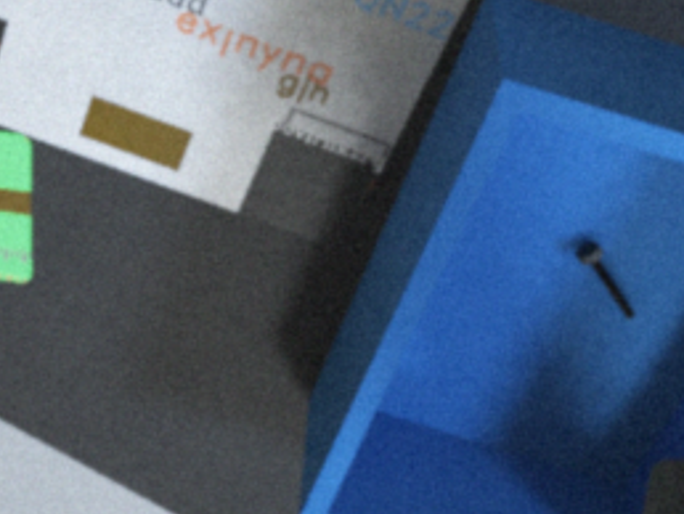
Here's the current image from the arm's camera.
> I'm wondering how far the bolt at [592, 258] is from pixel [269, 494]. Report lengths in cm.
14.5 cm
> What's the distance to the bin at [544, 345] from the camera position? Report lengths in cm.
39.1 cm
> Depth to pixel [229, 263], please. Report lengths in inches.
15.1 in
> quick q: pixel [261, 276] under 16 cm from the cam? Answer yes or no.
no
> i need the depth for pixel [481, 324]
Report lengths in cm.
38.8 cm
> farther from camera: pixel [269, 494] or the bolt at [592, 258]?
pixel [269, 494]
